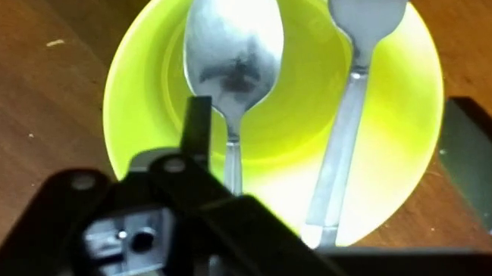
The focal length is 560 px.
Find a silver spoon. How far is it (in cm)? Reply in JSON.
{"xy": [234, 27], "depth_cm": 18.2}
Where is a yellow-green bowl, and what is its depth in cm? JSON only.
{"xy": [288, 122], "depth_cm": 24.3}
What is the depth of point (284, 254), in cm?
8.6
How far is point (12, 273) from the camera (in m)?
0.09
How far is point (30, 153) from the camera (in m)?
0.24
